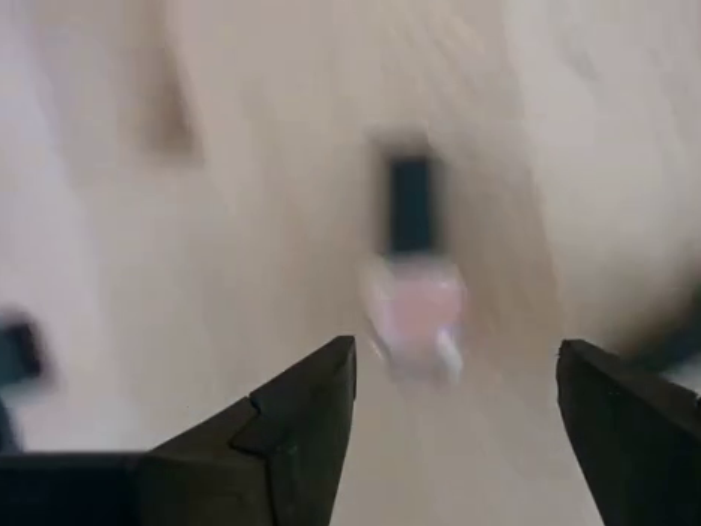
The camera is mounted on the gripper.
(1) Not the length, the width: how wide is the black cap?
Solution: 1.3 centimeters
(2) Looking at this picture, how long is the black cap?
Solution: 2.7 centimeters
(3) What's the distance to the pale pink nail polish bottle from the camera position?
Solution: 13.9 centimeters
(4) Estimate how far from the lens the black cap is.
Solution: 13.5 centimeters
